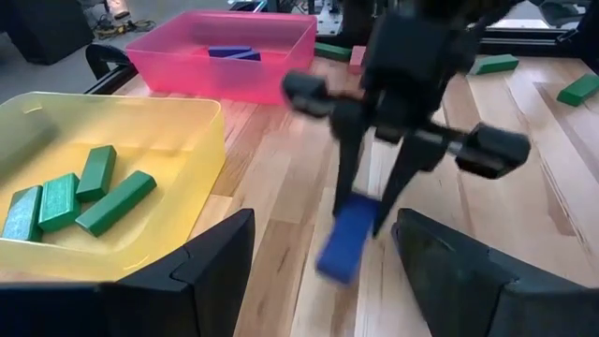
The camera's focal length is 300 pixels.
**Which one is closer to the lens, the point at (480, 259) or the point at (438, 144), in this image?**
the point at (480, 259)

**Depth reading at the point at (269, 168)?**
~337 mm

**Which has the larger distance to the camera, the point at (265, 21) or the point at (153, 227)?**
the point at (265, 21)

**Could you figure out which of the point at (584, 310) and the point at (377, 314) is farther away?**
the point at (377, 314)

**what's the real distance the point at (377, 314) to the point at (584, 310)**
~197 mm

